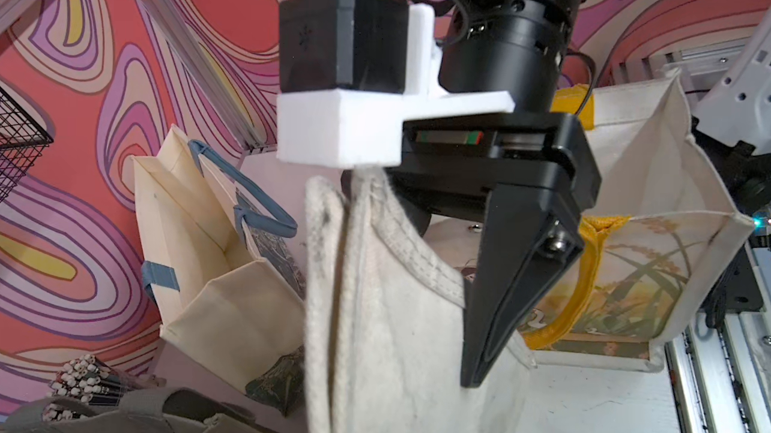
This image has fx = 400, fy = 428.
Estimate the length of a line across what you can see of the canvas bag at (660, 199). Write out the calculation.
True span ~ 25.9 cm
Edges: (609, 365), (689, 110)
Span in the image = sqrt((689 - 609)**2 + (365 - 110)**2) = 267 px
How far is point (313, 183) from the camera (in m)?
0.09
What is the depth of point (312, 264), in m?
0.08
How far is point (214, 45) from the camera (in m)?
0.80
